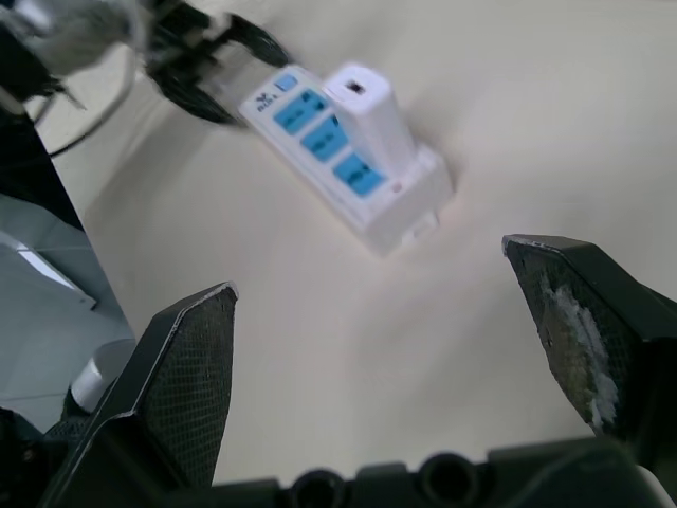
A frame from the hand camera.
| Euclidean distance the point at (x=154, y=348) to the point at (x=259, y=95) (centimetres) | 25.4 |
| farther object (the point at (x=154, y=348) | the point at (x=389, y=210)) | point at (x=389, y=210) |
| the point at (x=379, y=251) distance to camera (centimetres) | 23.5 |
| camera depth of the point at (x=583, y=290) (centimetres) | 6.9 |
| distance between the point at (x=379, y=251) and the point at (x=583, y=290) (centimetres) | 16.6 |
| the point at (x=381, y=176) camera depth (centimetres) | 21.9 |
